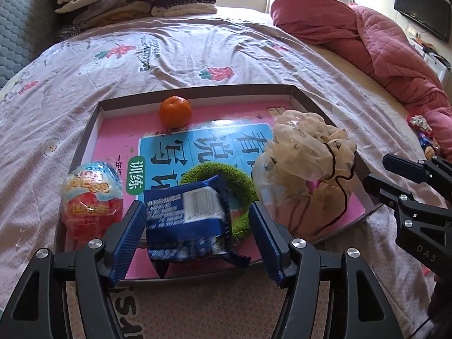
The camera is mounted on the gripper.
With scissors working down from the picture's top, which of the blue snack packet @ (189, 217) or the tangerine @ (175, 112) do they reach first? the tangerine
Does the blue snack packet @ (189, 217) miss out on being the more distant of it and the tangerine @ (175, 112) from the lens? yes
